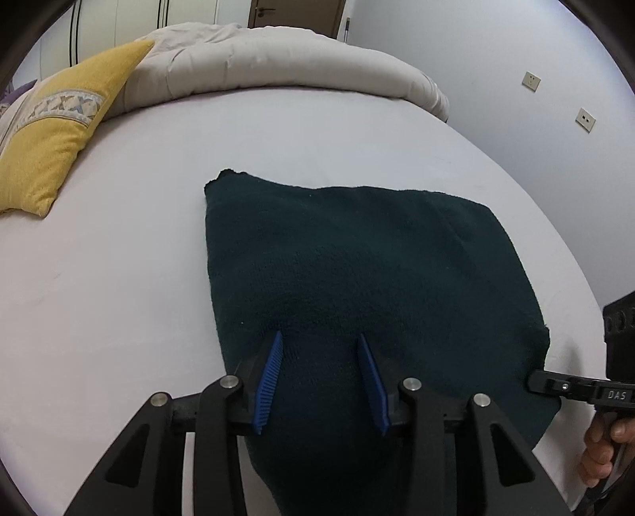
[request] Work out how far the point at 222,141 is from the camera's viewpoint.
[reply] Around 26.9 cm.
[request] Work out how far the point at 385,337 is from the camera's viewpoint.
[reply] Around 12.7 cm.
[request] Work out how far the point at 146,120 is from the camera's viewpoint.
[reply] Around 31.0 cm.
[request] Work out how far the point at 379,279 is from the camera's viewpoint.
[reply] Around 14.5 cm.
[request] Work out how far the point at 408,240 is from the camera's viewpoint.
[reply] Around 18.2 cm.
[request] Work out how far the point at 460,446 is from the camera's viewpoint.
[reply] Around 5.5 cm.
